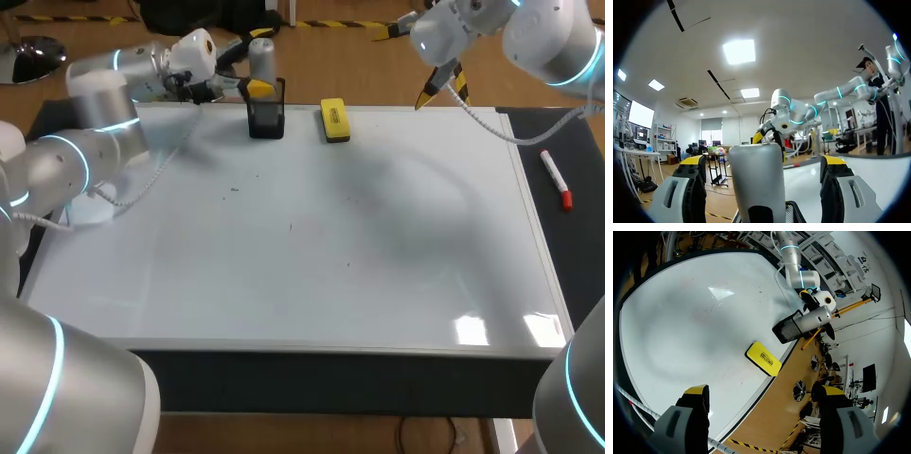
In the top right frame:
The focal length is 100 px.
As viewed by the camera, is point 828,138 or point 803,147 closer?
point 828,138

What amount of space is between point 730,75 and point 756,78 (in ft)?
2.425

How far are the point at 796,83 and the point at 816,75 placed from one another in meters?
0.768

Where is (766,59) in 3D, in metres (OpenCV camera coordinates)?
(0.058, -1.256, 1.983)

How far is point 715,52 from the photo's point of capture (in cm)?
149.1

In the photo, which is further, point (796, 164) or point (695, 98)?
point (695, 98)

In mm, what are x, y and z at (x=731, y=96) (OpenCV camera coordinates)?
(-1244, -679, 3499)

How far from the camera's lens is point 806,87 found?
3.296 meters

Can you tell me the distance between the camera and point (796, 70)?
2408 mm

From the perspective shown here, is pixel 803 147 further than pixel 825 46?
Yes

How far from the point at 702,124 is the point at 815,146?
5.431m

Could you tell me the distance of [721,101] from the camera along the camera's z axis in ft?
12.174

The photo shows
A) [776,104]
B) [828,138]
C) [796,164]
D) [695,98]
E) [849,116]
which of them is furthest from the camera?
[849,116]

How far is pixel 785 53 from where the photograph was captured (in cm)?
182.1

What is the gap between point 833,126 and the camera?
4199 millimetres

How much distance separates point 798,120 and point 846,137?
6.869ft

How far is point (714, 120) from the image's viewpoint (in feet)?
15.900

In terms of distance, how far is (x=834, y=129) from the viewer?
3881 mm

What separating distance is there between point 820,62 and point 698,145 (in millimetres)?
6489

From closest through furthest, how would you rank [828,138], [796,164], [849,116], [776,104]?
[776,104] < [796,164] < [828,138] < [849,116]

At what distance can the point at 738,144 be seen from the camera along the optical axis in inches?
180.49

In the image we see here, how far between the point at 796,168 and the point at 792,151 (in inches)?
41.59

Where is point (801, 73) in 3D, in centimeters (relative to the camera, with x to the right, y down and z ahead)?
(105.8, -120.1, 254.0)
